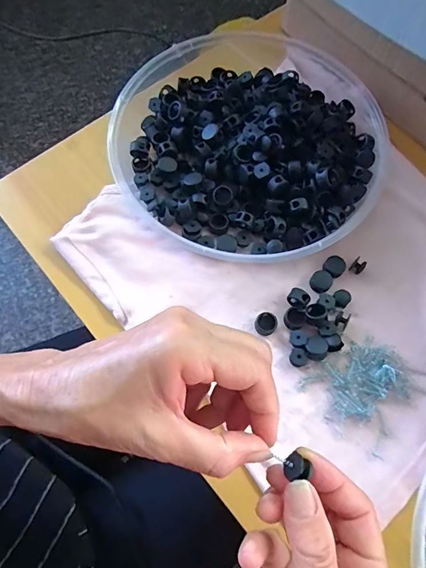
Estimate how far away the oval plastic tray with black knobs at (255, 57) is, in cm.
35.0
